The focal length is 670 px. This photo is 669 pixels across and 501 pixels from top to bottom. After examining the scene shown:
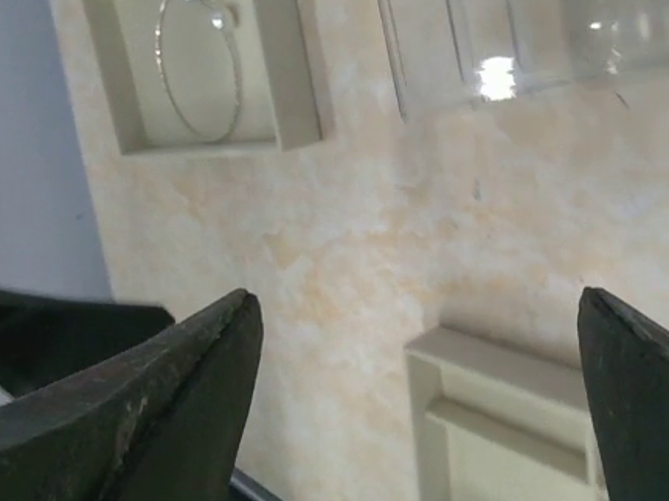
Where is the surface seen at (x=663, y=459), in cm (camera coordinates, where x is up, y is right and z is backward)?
(-3.1, 4.8, -9.3)

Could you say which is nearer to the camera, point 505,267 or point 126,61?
point 505,267

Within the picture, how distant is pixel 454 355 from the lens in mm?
356

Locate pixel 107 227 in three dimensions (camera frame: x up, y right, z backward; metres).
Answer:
(0.025, -0.222, -0.710)

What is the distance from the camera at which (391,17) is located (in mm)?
334

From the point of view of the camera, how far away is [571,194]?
0.284 meters

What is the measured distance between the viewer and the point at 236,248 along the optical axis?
528 millimetres

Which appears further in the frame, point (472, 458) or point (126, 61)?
point (126, 61)

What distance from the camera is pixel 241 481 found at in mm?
641

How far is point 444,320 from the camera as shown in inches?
14.76

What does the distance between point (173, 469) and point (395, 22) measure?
0.278 meters

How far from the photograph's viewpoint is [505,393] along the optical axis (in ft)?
1.165

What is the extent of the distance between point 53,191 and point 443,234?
20.53 inches

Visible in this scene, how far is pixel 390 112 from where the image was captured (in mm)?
357

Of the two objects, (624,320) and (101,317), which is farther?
(101,317)

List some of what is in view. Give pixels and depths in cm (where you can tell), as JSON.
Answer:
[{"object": "small square box", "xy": [280, 36], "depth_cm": 38.5}, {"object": "thin silver hoop", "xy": [201, 64]}]

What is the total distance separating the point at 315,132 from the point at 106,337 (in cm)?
16.2

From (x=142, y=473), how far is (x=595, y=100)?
23.2cm
